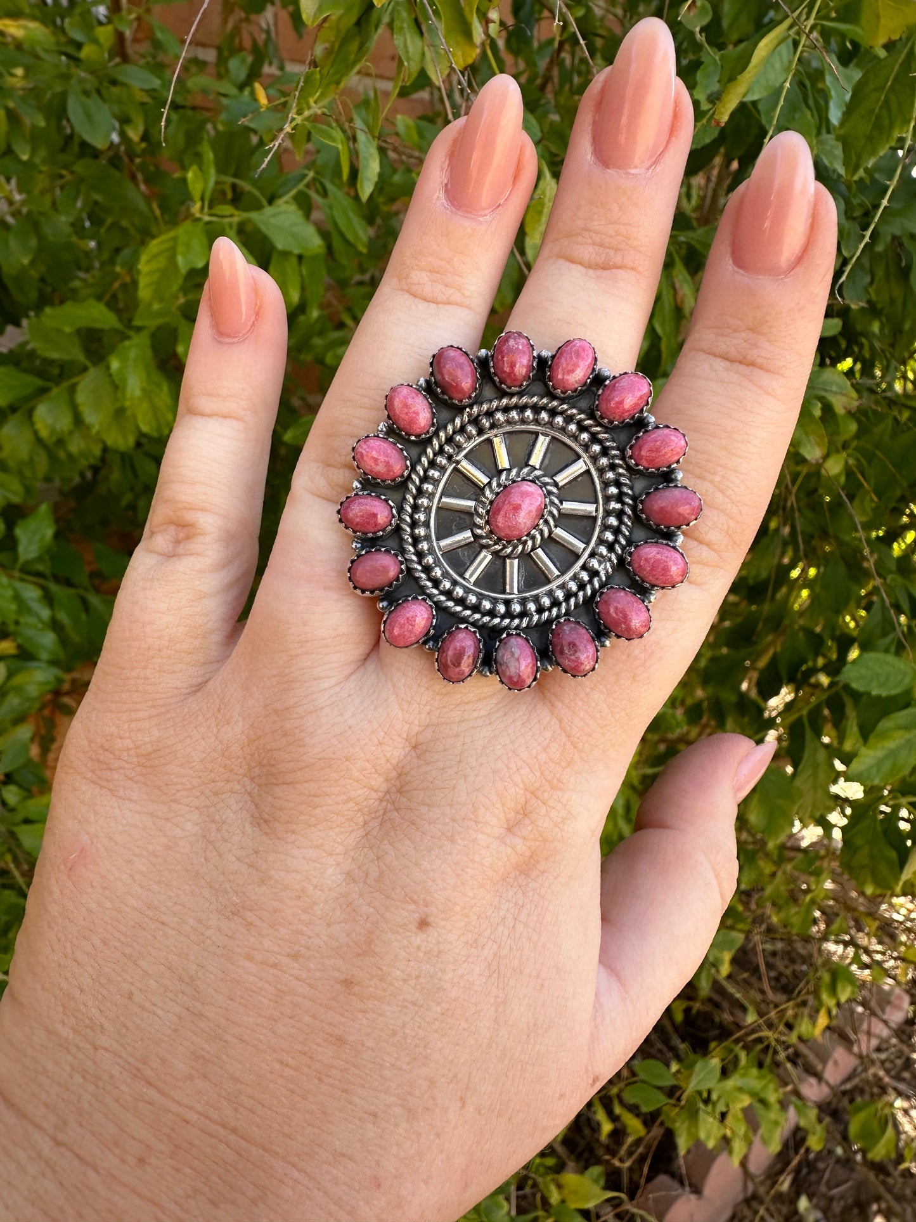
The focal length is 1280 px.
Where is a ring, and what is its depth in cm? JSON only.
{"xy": [518, 510], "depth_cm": 15.8}
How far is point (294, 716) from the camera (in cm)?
16.7
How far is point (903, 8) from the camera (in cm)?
14.5
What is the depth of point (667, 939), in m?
0.176
